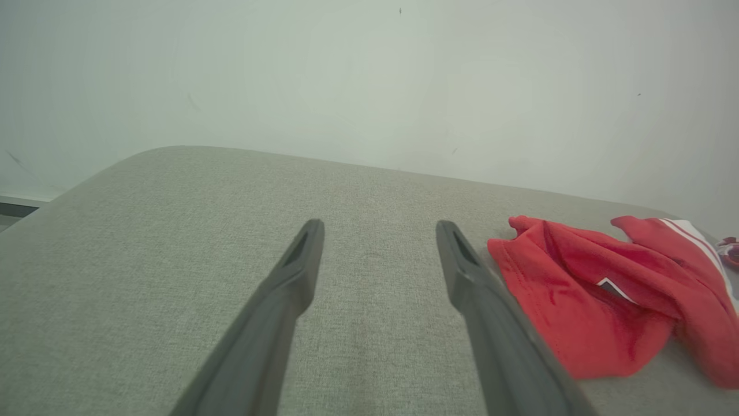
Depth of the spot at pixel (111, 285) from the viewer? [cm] roughly 20.5cm
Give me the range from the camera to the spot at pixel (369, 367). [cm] roughly 18.7cm
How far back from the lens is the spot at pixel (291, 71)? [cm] roughly 55.9cm
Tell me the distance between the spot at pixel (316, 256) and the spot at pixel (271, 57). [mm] roughly 588mm
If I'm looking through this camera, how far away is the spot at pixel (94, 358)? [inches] roughly 6.5in
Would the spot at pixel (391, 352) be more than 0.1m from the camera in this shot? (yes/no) yes
